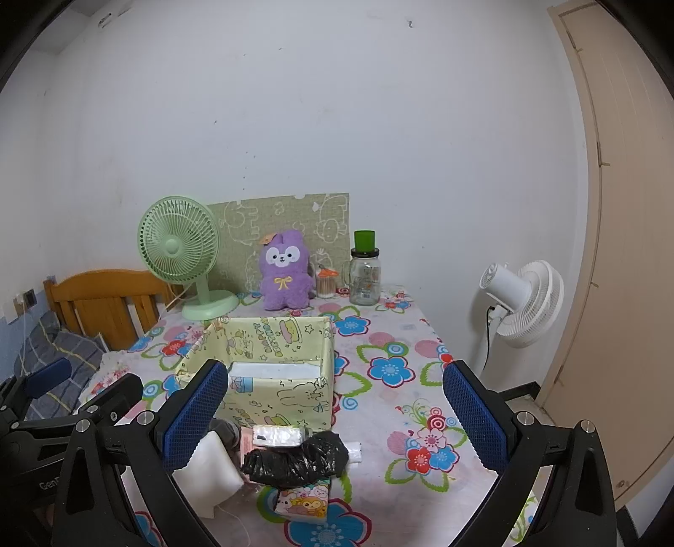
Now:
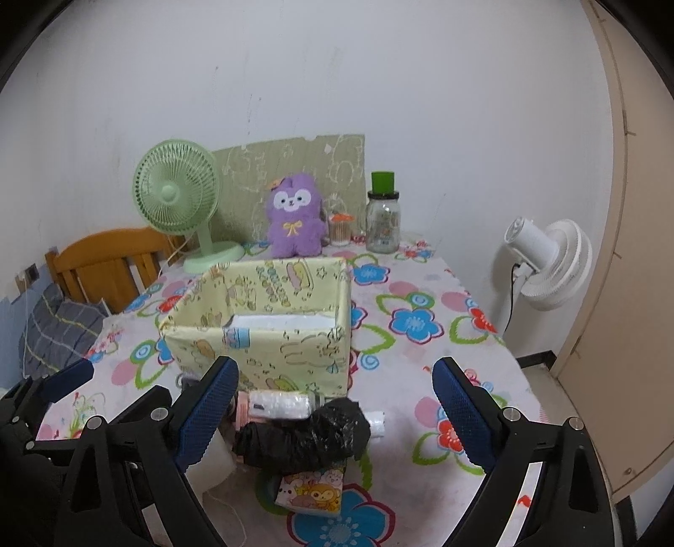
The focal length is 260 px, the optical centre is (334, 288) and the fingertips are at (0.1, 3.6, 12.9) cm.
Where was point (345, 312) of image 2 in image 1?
[328, 364]
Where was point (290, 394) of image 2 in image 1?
[285, 428]
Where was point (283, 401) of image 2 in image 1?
[280, 433]
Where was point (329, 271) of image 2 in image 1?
[315, 328]
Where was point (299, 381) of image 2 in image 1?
[292, 418]
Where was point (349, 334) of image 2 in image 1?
[332, 381]
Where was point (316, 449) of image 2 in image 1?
[307, 469]
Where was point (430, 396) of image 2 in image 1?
[400, 430]
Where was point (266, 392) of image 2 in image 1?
[266, 426]
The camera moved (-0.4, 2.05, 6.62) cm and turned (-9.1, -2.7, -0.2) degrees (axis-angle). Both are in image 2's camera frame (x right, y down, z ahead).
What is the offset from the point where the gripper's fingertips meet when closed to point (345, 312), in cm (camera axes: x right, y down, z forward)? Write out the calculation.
Same point in image 1: (328, 364)
Lens distortion: too large to triangulate
Estimated depth ≈ 24.0 cm
Right of the camera = (x − centre x) × depth / focal length = (345 − 334) × 24.0 / 260 = 1.0 cm
Down from the camera = (y − centre y) × depth / focal length = (312 − 288) × 24.0 / 260 = 2.2 cm
Offset = (right, down, depth) − fingertips = (1.0, 2.2, 24.0) − (0.1, 3.6, 12.9) = (0.9, -1.4, 11.1) cm
Between the fingers? no
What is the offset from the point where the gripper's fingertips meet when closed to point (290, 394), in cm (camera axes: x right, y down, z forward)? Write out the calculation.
Same point in image 1: (285, 428)
Lens distortion: too large to triangulate
Estimated depth ≈ 19.1 cm
Right of the camera ≈ -3.5 cm
Down from the camera ≈ 8.4 cm
Offset = (right, down, depth) − fingertips = (-3.5, 8.4, 19.1) − (0.1, 3.6, 12.9) = (-3.6, 4.8, 6.2) cm
Between the fingers? no
